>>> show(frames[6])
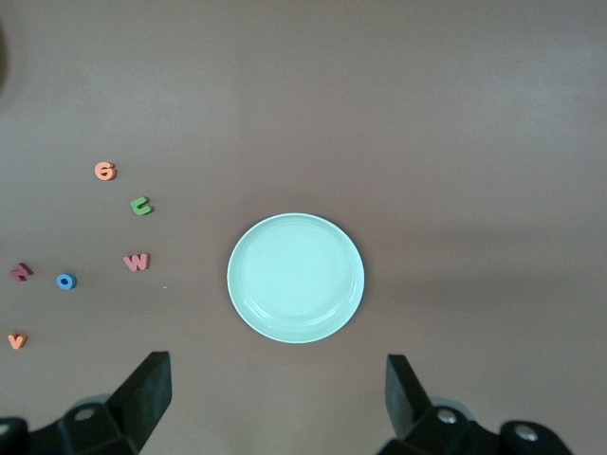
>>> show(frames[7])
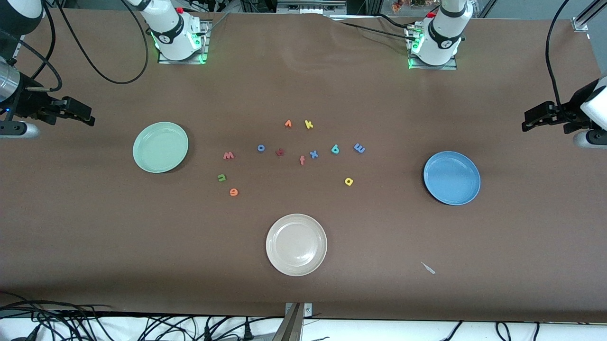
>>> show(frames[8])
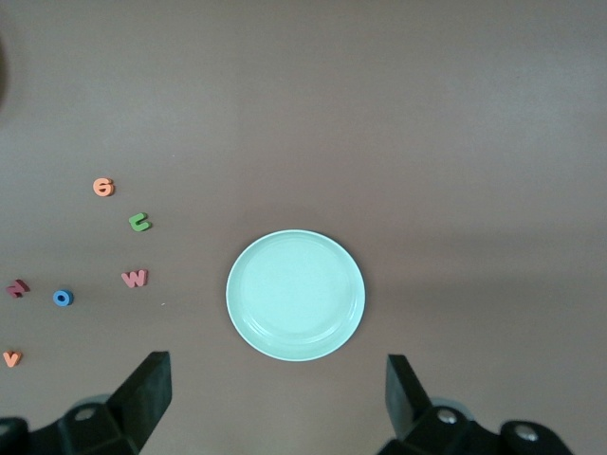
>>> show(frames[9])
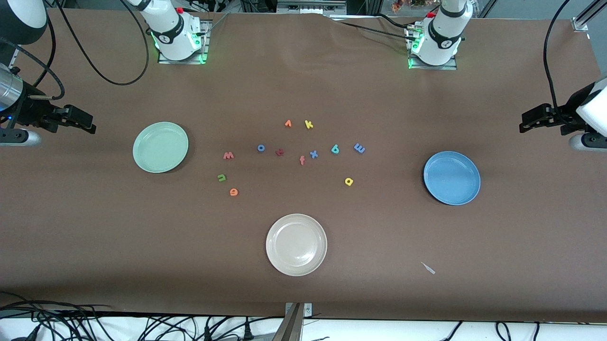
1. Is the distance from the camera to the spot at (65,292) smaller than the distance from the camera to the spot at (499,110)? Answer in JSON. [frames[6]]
{"result": false}
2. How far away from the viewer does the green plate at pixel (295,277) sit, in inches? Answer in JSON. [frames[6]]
{"result_in": 21.6}
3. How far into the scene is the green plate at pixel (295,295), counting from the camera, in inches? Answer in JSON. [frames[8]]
{"result_in": 21.3}
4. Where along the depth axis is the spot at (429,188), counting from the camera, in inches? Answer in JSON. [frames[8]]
{"result_in": 20.1}
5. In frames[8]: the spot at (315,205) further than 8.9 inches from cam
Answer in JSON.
{"result": true}
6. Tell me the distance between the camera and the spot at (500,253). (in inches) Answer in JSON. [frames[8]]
{"result_in": 20.6}
